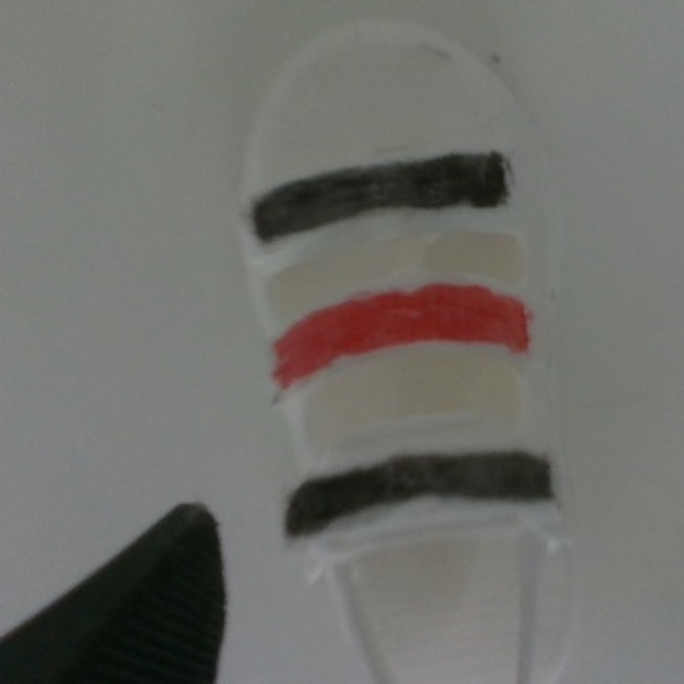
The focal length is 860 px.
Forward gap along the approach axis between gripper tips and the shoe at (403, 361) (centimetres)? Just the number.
4.6
